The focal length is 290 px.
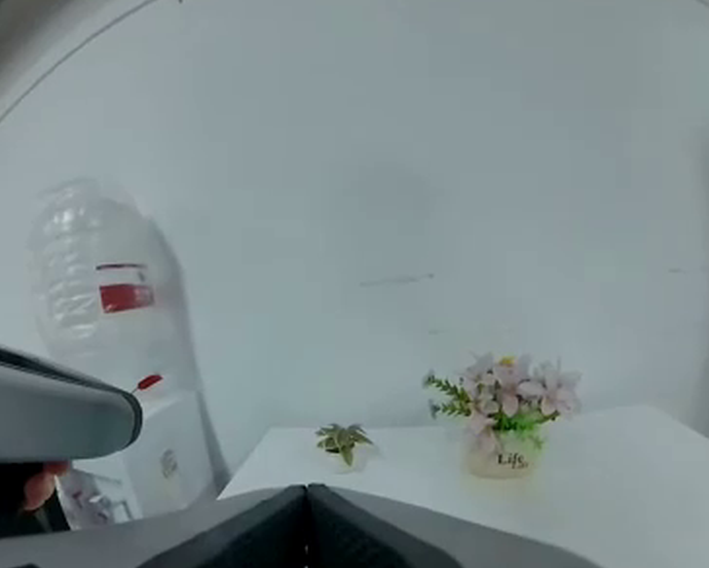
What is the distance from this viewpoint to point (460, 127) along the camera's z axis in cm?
64.2

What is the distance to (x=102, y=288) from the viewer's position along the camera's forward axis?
47.4 centimetres

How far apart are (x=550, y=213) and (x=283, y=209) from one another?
0.596 m

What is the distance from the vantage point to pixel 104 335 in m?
0.470

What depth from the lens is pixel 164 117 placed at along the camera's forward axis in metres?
0.701

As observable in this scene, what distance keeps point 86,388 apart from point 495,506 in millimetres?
463

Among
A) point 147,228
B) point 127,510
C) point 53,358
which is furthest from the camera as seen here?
point 147,228

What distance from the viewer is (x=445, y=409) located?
44.5cm

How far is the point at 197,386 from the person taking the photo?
67.4 cm

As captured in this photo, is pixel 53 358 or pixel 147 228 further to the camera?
pixel 147 228

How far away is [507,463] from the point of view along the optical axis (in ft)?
1.213

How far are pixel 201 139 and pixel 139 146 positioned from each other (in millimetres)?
222

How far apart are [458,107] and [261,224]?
52.4 centimetres

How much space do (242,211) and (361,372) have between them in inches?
18.56

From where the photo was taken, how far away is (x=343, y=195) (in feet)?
2.155

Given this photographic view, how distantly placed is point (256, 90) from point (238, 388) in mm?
761

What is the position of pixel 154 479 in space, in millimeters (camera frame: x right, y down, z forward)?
(-420, 406, 446)

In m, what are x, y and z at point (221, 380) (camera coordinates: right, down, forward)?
(-0.338, 0.240, 0.669)

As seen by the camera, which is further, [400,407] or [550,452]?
[400,407]

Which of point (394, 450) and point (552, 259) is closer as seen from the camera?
point (394, 450)

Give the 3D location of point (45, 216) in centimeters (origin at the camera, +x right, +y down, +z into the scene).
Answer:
(-63.4, -18.0, 43.0)

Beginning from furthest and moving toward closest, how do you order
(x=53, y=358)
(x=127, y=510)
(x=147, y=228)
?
(x=147, y=228)
(x=53, y=358)
(x=127, y=510)

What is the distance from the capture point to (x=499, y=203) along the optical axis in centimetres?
63.1
